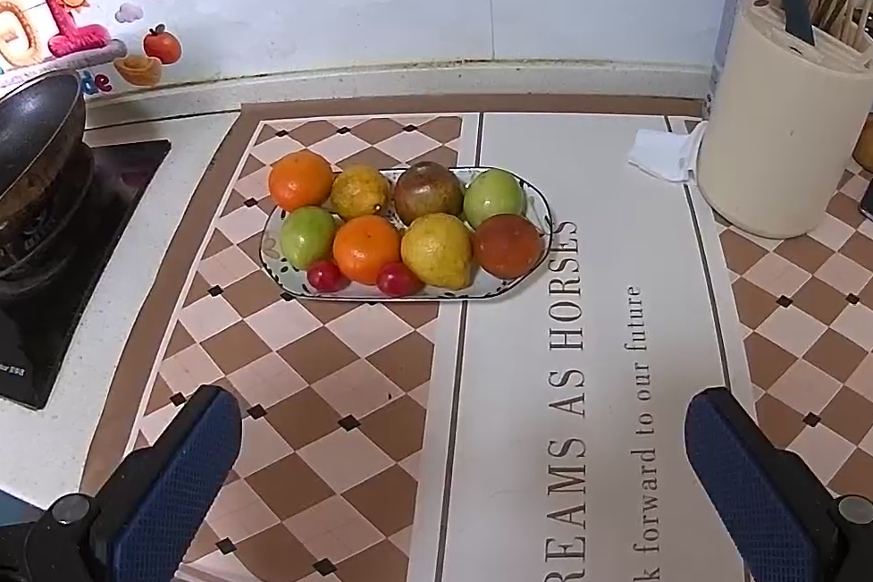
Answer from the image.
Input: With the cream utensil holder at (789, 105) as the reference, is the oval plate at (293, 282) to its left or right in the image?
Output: left
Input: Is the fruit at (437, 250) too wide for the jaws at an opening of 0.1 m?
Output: no
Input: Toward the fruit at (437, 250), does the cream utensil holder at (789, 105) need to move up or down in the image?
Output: down
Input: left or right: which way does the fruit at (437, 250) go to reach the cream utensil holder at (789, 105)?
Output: right
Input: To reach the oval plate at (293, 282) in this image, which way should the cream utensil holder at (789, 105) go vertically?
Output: down
